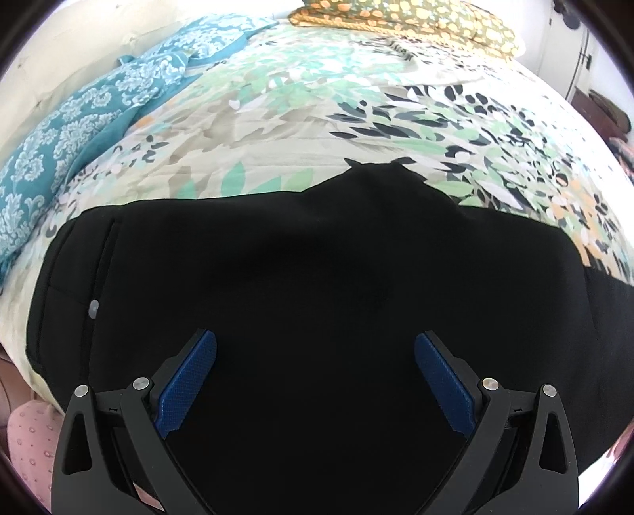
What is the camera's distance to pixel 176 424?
0.060 meters

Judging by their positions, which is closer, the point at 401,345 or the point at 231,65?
the point at 401,345

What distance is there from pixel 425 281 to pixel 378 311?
0.111 ft

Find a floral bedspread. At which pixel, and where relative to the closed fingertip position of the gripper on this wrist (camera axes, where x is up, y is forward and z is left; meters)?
(317,99), offset (0.266, 0.162, -0.005)

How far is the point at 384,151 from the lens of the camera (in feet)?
0.720

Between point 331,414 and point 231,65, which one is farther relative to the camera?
point 231,65

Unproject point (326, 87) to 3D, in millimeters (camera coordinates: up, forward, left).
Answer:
(272, 311, -19)

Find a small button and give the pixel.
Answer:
(93, 309)

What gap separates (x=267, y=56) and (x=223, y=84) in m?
0.191

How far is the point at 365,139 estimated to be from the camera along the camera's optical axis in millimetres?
233

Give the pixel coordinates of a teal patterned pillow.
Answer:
[79, 118]

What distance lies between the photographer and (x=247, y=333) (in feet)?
0.392

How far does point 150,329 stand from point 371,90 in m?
0.406

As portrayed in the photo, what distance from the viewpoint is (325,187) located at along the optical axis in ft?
0.510

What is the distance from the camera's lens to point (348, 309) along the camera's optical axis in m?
0.125

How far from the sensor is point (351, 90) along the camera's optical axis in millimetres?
306

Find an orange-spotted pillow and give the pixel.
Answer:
(416, 20)

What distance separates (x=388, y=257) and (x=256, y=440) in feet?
0.403

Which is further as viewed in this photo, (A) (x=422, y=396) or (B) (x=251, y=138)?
(B) (x=251, y=138)

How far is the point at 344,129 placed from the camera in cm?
24.7

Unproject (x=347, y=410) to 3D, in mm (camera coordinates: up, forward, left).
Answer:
(-72, 103, -17)
